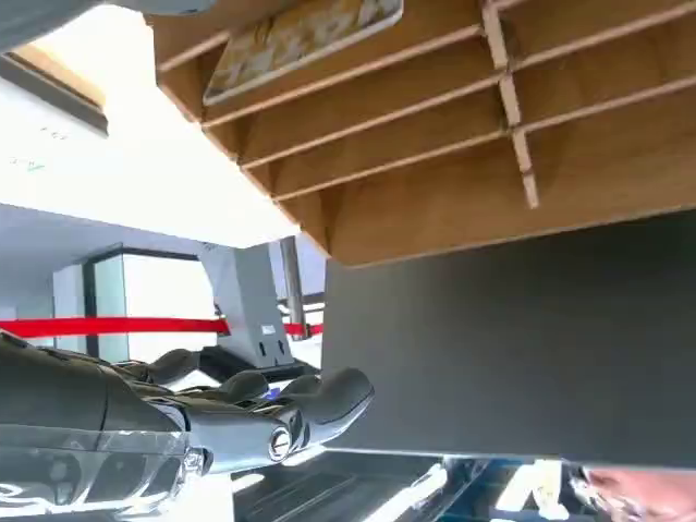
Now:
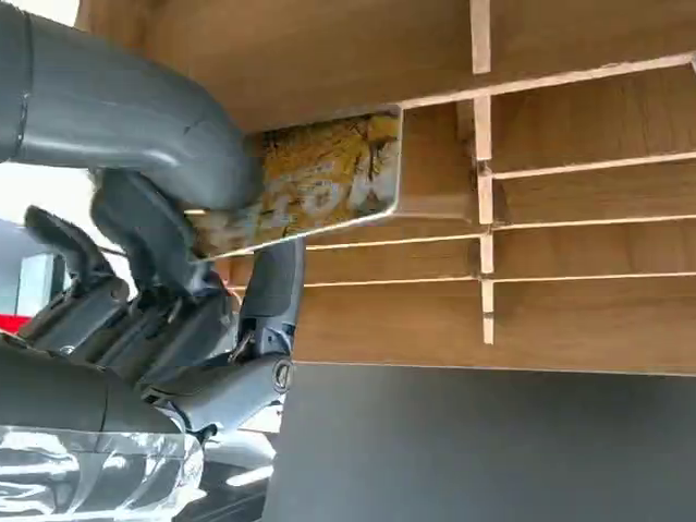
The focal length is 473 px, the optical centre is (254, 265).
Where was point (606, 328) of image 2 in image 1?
[643, 174]
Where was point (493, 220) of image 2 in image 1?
[508, 59]
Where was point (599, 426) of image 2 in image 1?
[650, 284]
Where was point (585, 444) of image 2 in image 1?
[637, 303]
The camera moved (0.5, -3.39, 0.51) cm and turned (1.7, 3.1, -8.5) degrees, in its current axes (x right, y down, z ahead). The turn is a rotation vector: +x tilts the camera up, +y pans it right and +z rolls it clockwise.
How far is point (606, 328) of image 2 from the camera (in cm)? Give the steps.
In image 1: (643, 174)
Lens distortion: small
With the camera's turn undone = (643, 174) rotated by (-1.7, -3.1, 8.5) degrees = (608, 246)
Shift in y = 246 - 328 = -82 px
Pixels from centre = 246 - 265 = -19 px
Depth = (focal length × move down - pixels from centre × move ahead) / shift = (473 × (-3.39) - (-19) × 0.51) / (-82) = (-1603.47 - (-9.69)) / (-82) = -1593.78 / (-82) = 19.4 cm
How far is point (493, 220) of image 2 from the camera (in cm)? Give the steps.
In image 1: (508, 59)
Lens distortion: small
With the camera's turn undone = (508, 59) rotated by (-1.7, -3.1, 8.5) degrees = (499, 117)
Shift in y = 117 - 220 = -103 px
Pixels from centre = 117 - 265 = -148 px
Depth = (focal length × move down - pixels from centre × move ahead) / shift = (473 × (-3.39) - (-148) × 0.51) / (-103) = (-1603.47 - (-75.48)) / (-103) = -1527.99 / (-103) = 14.8 cm
